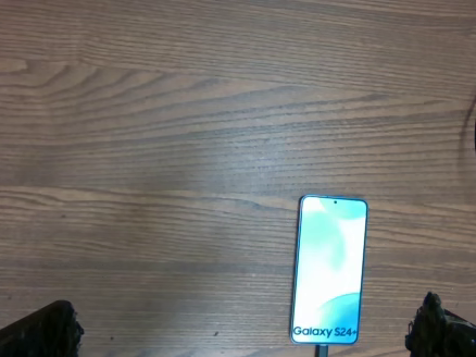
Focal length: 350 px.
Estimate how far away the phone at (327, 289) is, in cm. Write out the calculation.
True size ≈ 15.6 cm
Edges: (324, 343), (334, 197)
Apparent size = √((334 − 324)² + (343 − 197)²) = 146 px
Distance from the camera = focal length × true size / apparent size = 350 × 15.6 / 146 = 37.4 cm
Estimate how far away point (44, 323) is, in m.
0.08
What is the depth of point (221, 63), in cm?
36.9
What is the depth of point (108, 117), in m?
0.35
